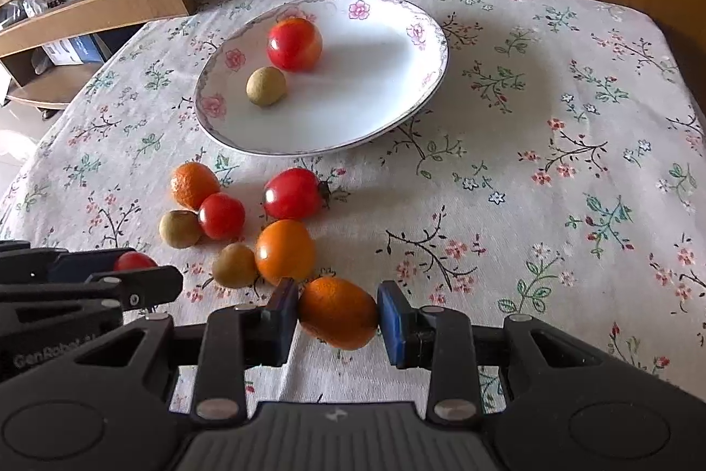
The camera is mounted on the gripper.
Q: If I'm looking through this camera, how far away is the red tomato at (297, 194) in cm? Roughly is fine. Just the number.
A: 23
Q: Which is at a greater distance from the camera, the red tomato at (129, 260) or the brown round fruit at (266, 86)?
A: brown round fruit
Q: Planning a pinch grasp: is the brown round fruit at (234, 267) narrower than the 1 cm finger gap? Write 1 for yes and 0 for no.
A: 0
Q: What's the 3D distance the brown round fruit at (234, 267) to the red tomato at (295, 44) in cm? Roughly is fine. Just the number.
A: 17
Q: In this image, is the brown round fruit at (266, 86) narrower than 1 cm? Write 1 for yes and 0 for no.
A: 0
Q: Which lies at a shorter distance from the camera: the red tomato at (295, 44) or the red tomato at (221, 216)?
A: red tomato at (221, 216)
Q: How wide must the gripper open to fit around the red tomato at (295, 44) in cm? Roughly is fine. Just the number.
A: 4
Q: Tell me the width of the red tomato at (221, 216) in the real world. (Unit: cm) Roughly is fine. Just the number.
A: 3
